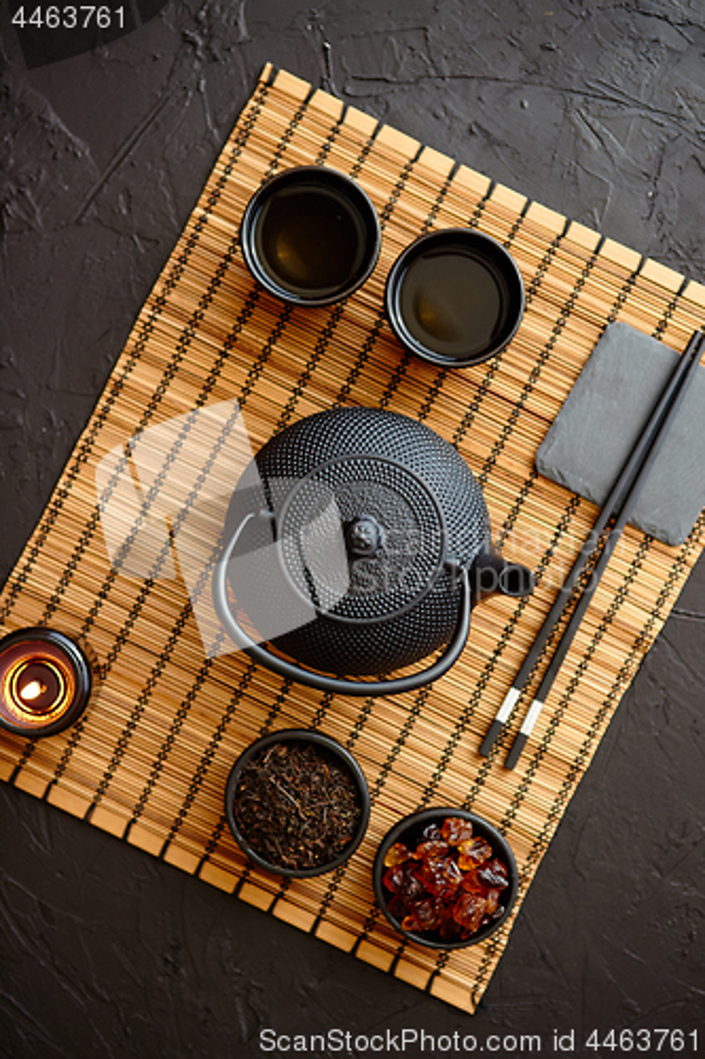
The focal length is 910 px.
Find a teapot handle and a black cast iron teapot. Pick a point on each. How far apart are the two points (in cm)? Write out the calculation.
Teapot handle: pixel (335, 680), depth ≈ 37.2 cm
Black cast iron teapot: pixel (358, 553), depth ≈ 37.6 cm
Gap in the image plane ≈ 5.3 cm
Depth gap = 37.6 − 37.2 = 0.4 cm
Distance = √(gap in the image plane² + depth gap²) = √(5.3² + 0.4²) = 5.3 cm
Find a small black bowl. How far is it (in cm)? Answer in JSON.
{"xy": [327, 748], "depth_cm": 48.2}
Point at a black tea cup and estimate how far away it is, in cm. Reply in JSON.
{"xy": [310, 236], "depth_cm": 48.9}
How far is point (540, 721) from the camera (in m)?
0.507
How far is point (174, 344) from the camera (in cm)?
50.9
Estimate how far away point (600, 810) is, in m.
0.523
